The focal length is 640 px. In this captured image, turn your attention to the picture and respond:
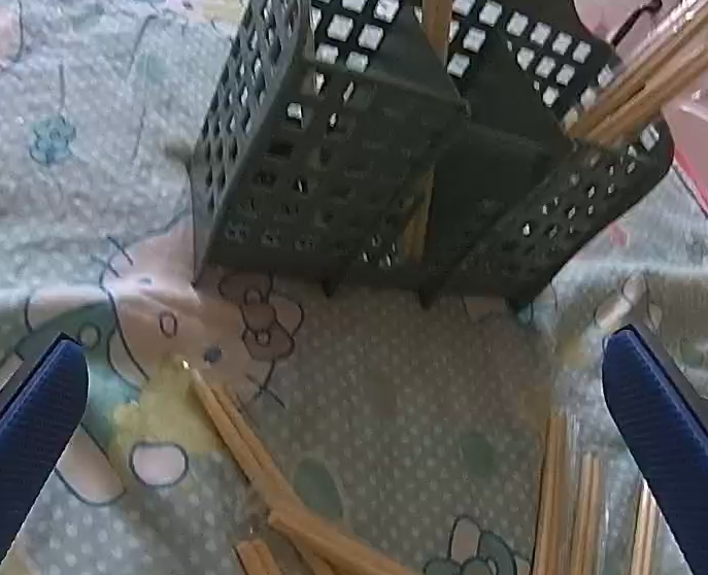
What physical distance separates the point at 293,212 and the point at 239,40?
0.071m

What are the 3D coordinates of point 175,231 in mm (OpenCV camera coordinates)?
(-72, -21, 249)

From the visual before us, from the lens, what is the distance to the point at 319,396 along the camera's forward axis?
9.23 inches

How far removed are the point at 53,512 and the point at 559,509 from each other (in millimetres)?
197

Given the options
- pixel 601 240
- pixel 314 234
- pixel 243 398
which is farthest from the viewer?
pixel 601 240

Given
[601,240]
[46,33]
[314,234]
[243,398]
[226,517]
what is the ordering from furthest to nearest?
[601,240]
[46,33]
[314,234]
[243,398]
[226,517]

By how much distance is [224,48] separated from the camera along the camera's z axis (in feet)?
1.085

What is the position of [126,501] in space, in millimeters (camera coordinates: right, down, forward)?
(-68, 68, 179)

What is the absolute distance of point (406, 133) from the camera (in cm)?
20.3

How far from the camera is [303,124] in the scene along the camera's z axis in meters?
0.190

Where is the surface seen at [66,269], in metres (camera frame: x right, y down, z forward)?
(-0.104, -0.004, 0.214)

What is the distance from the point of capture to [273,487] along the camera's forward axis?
0.664ft

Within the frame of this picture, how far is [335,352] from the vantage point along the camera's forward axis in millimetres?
251

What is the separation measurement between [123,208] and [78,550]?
5.33 inches

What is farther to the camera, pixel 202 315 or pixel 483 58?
pixel 483 58

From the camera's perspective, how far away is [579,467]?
0.275 m

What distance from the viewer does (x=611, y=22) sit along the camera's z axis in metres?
0.763

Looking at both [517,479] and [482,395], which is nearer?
[517,479]

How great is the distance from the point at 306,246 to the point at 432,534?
121 millimetres

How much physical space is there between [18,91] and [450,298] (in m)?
0.222

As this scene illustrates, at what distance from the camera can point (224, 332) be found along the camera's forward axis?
23.0cm

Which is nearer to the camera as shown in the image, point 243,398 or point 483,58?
point 243,398
